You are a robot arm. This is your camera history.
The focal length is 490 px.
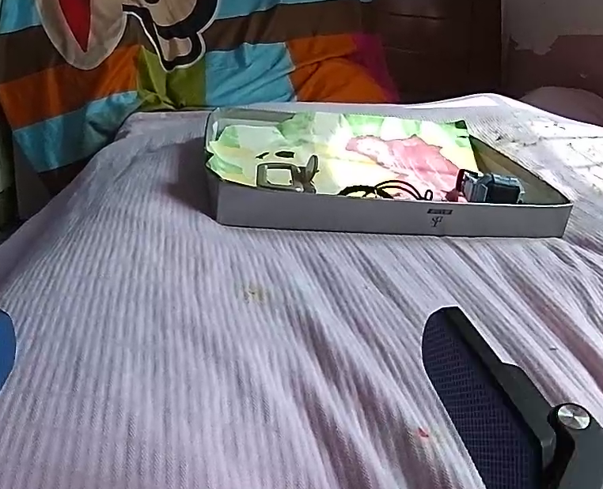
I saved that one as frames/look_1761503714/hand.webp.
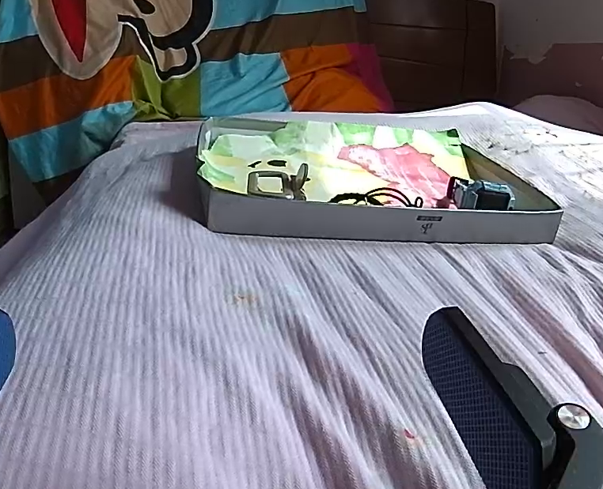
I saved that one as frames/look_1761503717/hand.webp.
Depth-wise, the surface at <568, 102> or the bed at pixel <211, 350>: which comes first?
bed at pixel <211, 350>
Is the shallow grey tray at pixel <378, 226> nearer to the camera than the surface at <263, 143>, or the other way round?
shallow grey tray at pixel <378, 226>
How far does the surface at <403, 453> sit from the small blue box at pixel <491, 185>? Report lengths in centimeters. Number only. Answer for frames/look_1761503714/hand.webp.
31.0
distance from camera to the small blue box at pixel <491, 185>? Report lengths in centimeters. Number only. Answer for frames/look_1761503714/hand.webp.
43.2
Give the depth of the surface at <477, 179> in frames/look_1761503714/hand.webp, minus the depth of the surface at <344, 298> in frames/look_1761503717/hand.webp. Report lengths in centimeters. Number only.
13.4
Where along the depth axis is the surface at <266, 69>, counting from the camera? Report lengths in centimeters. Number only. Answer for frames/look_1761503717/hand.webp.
146.4
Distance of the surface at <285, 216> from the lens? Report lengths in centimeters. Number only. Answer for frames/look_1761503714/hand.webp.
37.0
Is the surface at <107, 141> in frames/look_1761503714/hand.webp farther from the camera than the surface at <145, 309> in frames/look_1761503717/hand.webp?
Yes.
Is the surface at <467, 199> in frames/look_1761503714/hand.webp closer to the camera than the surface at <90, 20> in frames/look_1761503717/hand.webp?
Yes.
